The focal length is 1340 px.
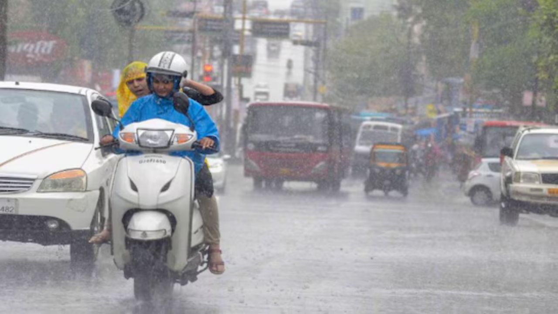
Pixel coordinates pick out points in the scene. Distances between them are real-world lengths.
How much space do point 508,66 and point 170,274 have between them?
38949mm

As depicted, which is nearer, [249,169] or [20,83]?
[20,83]

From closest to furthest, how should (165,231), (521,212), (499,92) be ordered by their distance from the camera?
(165,231) → (521,212) → (499,92)

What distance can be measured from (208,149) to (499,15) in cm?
3933

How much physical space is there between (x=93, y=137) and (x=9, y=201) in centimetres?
141

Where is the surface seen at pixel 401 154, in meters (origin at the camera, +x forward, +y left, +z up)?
(45.00, -4.10, 0.08)

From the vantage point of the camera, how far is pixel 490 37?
162ft

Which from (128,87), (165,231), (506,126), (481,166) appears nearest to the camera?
(165,231)

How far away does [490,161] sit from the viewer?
35.4m

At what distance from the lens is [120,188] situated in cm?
840

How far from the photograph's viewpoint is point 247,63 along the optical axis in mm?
63531

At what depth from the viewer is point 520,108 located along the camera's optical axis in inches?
2071

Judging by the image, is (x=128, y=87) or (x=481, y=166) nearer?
(x=128, y=87)

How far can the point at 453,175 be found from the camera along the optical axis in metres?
64.7

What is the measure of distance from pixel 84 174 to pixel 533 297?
382cm

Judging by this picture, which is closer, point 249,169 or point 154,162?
point 154,162

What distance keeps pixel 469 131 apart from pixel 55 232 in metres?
48.2

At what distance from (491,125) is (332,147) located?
7.14 metres

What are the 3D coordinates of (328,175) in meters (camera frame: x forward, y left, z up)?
(37.19, -1.36, -0.51)

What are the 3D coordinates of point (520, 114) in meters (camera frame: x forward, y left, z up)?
(53.25, -9.58, 1.67)

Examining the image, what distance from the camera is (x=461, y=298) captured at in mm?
10422

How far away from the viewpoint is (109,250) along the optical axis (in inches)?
545

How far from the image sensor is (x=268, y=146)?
3716 centimetres
